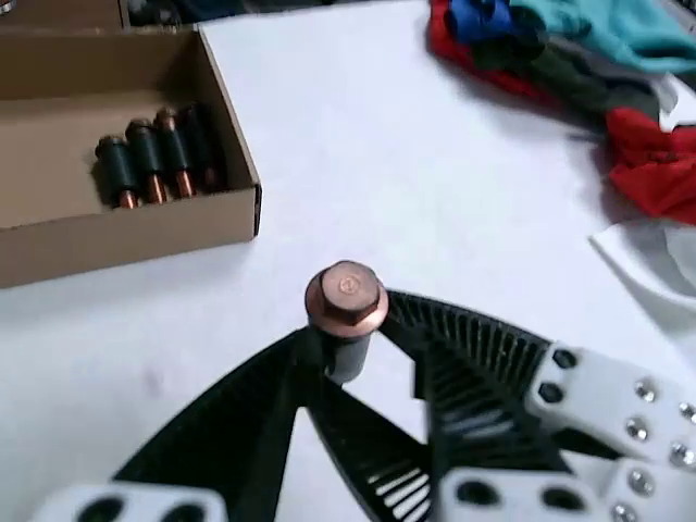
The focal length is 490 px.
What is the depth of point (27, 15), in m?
1.00
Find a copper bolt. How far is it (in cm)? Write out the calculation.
Pixel: (346, 299)
Edges: (306, 299), (387, 299)
Apparent size = 387 − 306 = 81 px
Physical size ≈ 2.1 cm
Distance = focal length × physical size ÷ apparent size = 490 × 2.1 ÷ 81 = 12.7 cm
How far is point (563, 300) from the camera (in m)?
0.33
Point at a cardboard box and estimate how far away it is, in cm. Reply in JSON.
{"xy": [73, 89], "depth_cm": 34.3}
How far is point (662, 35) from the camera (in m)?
0.43
